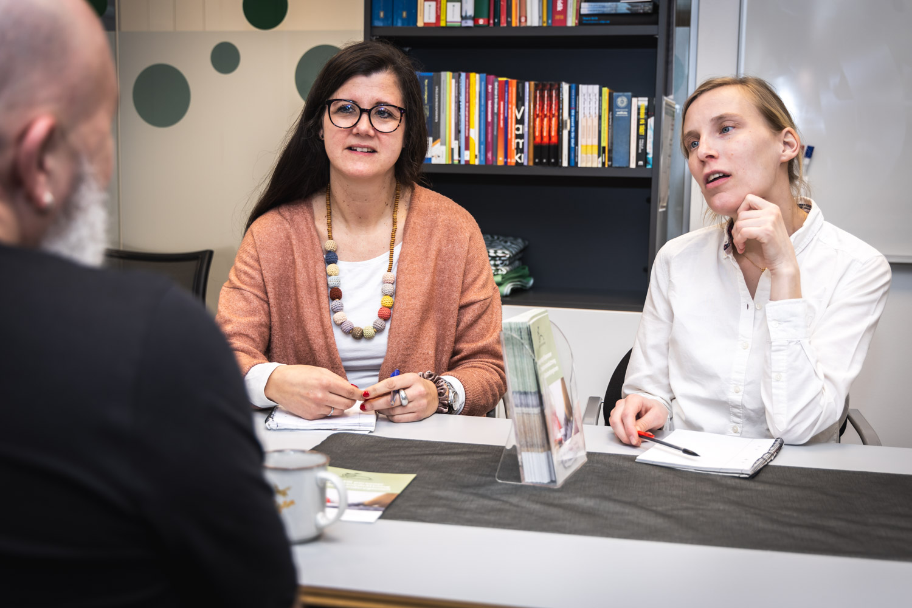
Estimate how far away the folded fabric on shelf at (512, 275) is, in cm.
284.7
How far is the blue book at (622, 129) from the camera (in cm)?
264.3
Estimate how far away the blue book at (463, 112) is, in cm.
274.2
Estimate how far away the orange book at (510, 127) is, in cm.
271.1
